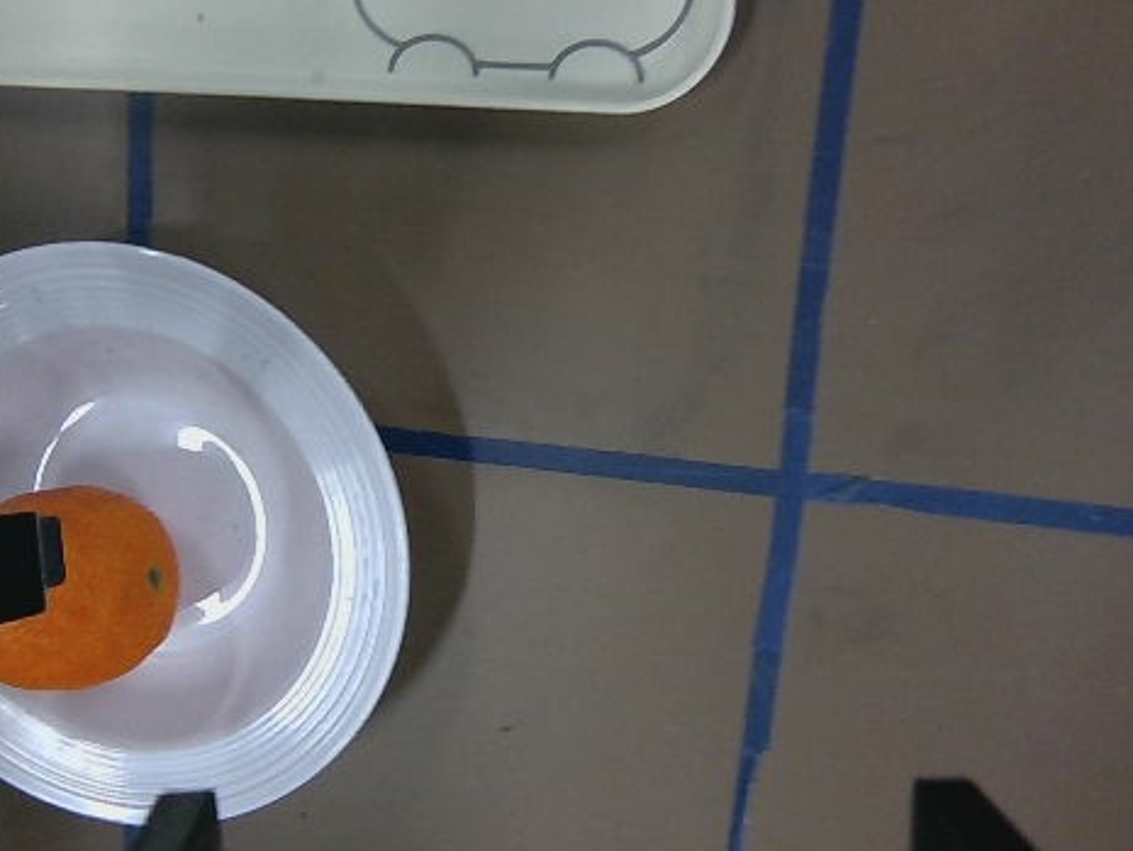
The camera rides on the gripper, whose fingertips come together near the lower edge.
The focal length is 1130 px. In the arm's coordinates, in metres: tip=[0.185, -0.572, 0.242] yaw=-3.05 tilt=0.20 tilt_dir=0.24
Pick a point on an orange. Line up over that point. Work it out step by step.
Orange: at (105, 620)
Spot straight below the gripper: (656, 473)
Gap right in the image ≈ -0.177 m
Gap up in the image ≈ -0.040 m
Image right, in the arm's axes = (cos(yaw), sin(yaw)) = (cos(-3.05), sin(-3.05)) = (-0.996, -0.091)
Image up, in the arm's axes = (-sin(yaw), cos(yaw)) = (0.091, -0.996)
Move = gap right × image right + gap up × image up = -0.177 × (-0.996, -0.091) + (-0.040) × (0.091, -0.996) = (0.173, 0.056) m
New position = tip + move = (0.185, -0.572) + (0.173, 0.056) = (0.358, -0.516) m
Distance to move = √(0.173² + 0.056²) = 0.182 m
Already lined up (within 0.02 m)? 0.182 ≥ 0.02, so no
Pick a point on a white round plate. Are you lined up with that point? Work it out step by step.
White round plate: at (115, 366)
Spot straight below the gripper: (656, 473)
Gap right in the image ≈ -0.194 m
Gap up in the image ≈ 0.040 m
Image right, in the arm's axes = (cos(yaw), sin(yaw)) = (cos(-3.05), sin(-3.05)) = (-0.996, -0.091)
Image up, in the arm's axes = (-sin(yaw), cos(yaw)) = (0.091, -0.996)
Move = gap right × image right + gap up × image up = -0.194 × (-0.996, -0.091) + 0.040 × (0.091, -0.996) = (0.197, -0.022) m
New position = tip + move = (0.185, -0.572) + (0.197, -0.022) = (0.382, -0.594) m
Distance to move = √(0.197² + (-0.022)²) = 0.198 m
Lined up (within 0.02 m)? 0.198 ≥ 0.02, so no
